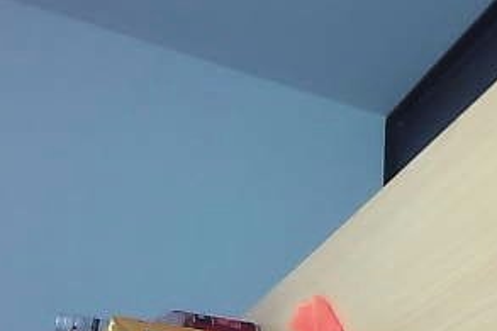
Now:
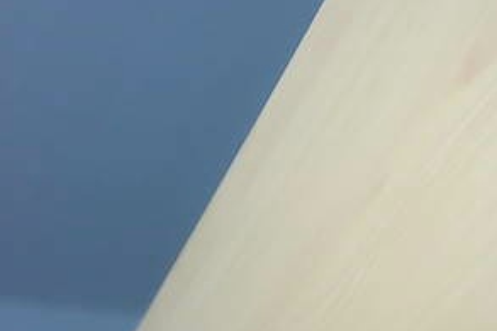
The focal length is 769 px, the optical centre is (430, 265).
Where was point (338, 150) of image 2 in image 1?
out of view
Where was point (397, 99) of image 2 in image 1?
out of view
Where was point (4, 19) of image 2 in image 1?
out of view
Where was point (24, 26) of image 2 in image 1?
out of view
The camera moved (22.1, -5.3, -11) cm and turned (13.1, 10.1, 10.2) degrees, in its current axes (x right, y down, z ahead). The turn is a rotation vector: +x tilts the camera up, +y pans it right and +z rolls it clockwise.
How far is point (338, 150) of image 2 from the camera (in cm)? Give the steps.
In image 1: out of view, so can't triangulate
Depth by eye ≈ 51.8 cm
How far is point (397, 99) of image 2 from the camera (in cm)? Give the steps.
In image 1: out of view, so can't triangulate
Depth by eye ≈ 46.3 cm
